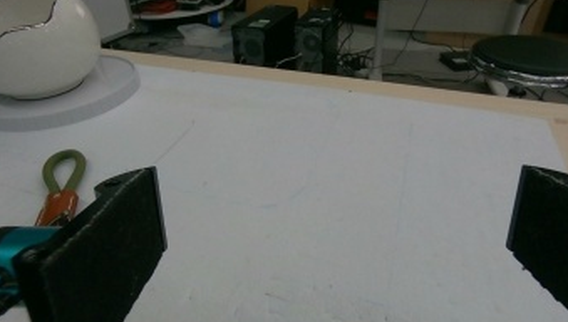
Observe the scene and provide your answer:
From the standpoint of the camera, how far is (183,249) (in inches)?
9.15

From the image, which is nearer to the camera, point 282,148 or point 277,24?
point 282,148

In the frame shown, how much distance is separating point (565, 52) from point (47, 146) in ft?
4.006

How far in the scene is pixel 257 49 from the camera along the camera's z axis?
5.294 ft

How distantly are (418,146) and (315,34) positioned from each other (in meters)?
1.443

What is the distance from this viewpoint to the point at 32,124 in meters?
0.357

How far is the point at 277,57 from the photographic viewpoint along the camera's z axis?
1708 millimetres

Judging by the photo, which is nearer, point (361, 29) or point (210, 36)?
point (361, 29)

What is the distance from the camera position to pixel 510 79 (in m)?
0.941

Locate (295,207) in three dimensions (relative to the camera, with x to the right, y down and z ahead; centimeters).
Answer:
(0.9, 3.3, 26.0)

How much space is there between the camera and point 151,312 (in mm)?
197

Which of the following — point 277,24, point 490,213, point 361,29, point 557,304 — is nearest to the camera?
point 557,304

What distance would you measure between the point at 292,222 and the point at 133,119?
0.215 metres

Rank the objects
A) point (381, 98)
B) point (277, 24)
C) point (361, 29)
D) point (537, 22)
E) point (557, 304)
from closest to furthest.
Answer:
point (557, 304) < point (381, 98) < point (277, 24) < point (537, 22) < point (361, 29)

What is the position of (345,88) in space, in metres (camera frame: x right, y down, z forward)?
(0.075, -0.088, 0.439)

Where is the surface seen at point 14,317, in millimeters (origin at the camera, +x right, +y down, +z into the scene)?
(-145, 85, 198)

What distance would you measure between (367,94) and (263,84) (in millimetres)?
119

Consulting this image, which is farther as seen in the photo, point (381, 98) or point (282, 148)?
point (381, 98)

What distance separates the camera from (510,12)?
5.081 feet

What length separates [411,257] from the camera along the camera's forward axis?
222mm

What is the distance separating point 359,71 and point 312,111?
1.692 meters

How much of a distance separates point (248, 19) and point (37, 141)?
58.41 inches

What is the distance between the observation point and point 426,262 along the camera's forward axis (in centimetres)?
21.8
